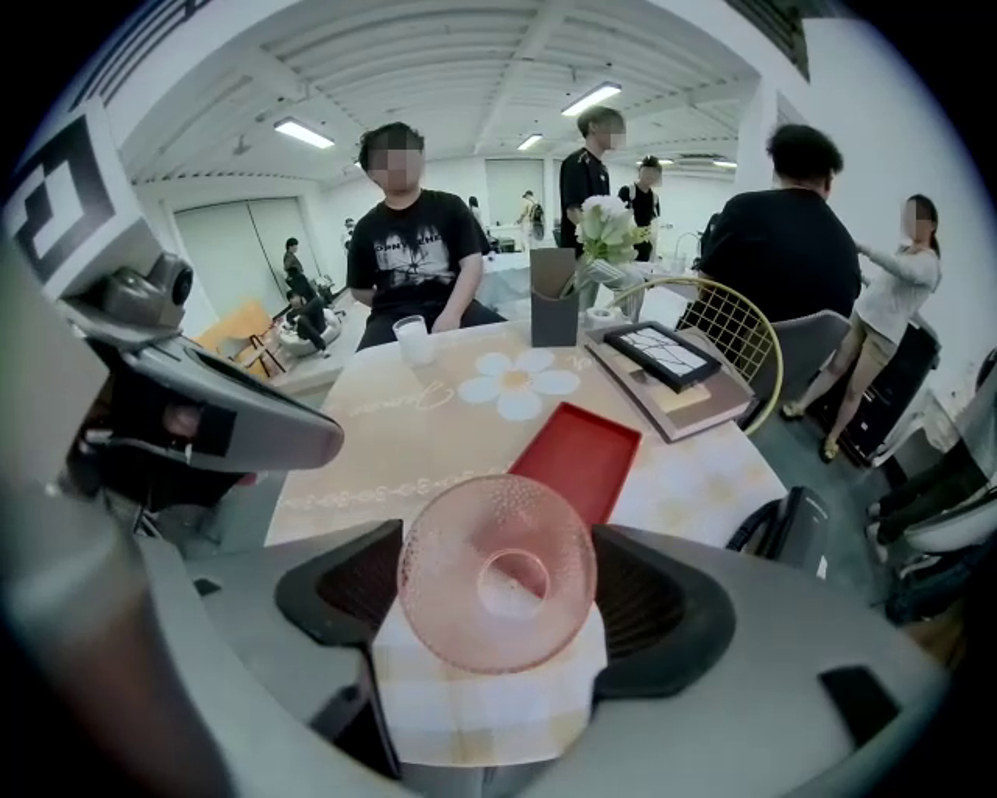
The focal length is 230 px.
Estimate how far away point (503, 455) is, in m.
0.256
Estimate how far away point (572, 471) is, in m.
0.229
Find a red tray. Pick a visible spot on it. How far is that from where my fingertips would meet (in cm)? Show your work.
Where the fingertips would meet: pixel (484, 515), depth ≈ 10.7 cm
Red tray: pixel (575, 457), depth ≈ 24.1 cm
Forward = object depth - fingertip depth = 24.1 - 10.7 = 13.4 cm
Right of the fingertips ≈ 8.9 cm
Down from the fingertips ≈ 0.3 cm
Distance = √(forward² + right² + down²) = √(13.4² + 8.9² + 0.3²) = 16.1 cm
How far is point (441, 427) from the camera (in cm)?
29.5
